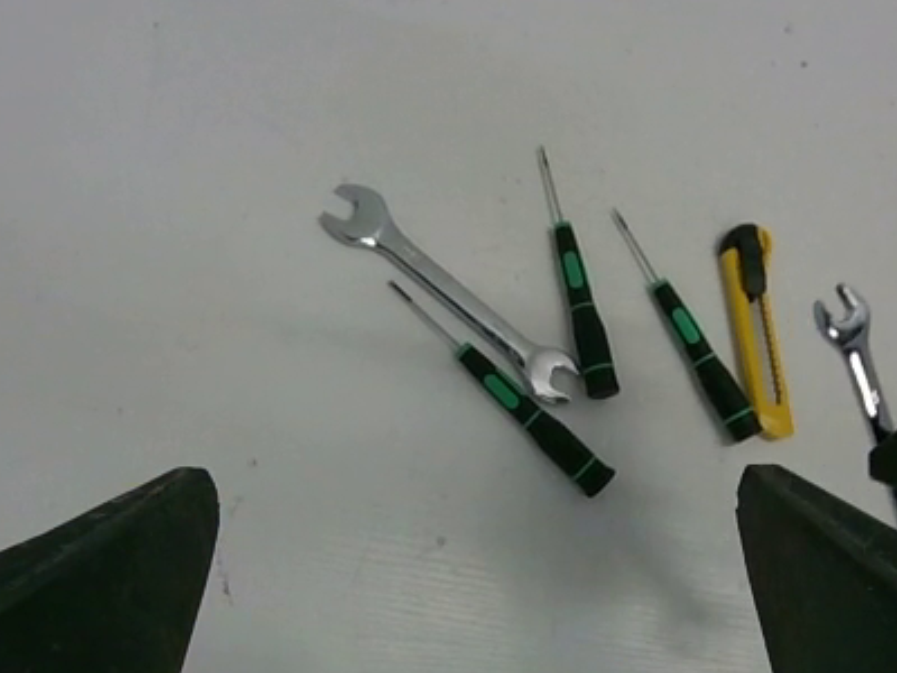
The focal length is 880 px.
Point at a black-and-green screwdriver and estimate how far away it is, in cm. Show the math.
Pixel: (723, 395)
Opposite edges: (613, 210), (748, 436)
Size in the image = sqrt((748 - 613)**2 + (436 - 210)**2) = 263 px
Actual size ~ 14.3 cm
Distance from the camera = focal length * actual size / size in the image = 880 * 14.3 / 263 = 47.8 cm
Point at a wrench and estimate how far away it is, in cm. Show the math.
Pixel: (371, 227)
Opposite edges: (353, 213), (554, 372)
Size in the image = sqrt((554 - 353)**2 + (372 - 213)**2) = 256 px
Actual size ~ 12.8 cm
Distance from the camera = focal length * actual size / size in the image = 880 * 12.8 / 256 = 44.0 cm
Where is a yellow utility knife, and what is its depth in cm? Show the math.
Pixel: (743, 252)
Opposite edges: (741, 225), (768, 439)
Size in the image = sqrt((768 - 741)**2 + (439 - 225)**2) = 216 px
Actual size ~ 12.3 cm
Distance from the camera = focal length * actual size / size in the image = 880 * 12.3 / 216 = 50.1 cm
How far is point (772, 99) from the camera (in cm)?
54.7
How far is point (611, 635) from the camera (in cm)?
41.6
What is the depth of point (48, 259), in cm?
38.6
